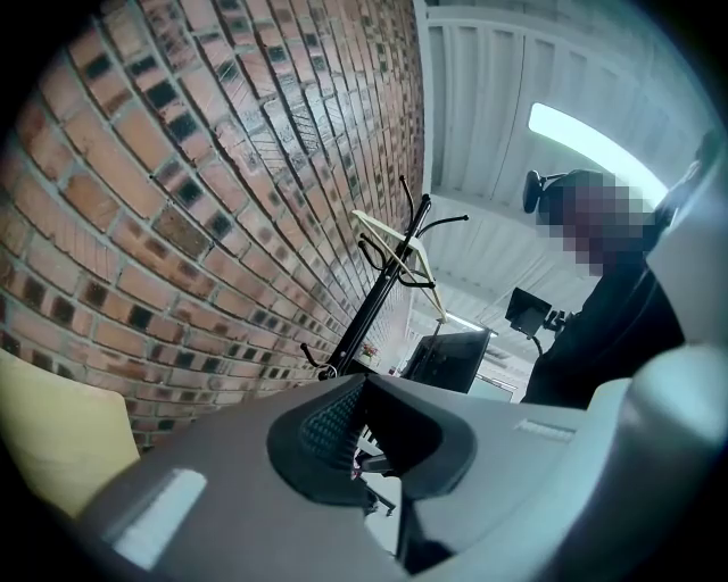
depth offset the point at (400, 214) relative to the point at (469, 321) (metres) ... -1.61
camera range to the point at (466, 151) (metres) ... 1.11
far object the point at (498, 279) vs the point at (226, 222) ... point at (498, 279)
